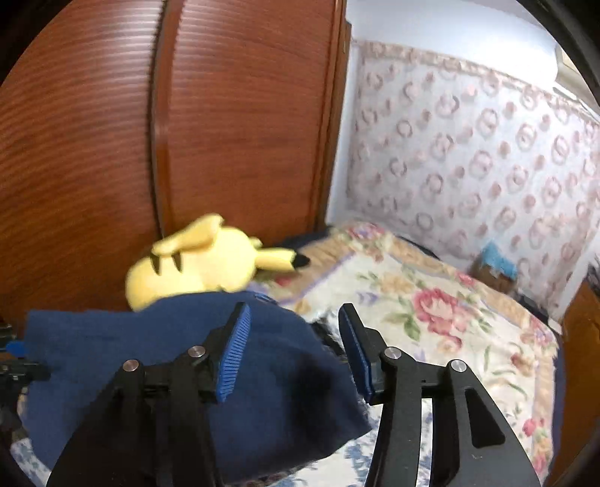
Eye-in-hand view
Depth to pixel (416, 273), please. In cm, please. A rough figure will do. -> About 91 cm from the camera.
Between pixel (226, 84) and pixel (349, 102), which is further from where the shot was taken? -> Pixel (349, 102), by depth.
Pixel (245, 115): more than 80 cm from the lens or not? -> No.
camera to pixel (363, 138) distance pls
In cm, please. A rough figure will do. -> Around 171 cm.
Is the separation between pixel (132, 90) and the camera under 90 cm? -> Yes.
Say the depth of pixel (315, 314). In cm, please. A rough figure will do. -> Estimated at 60 cm.
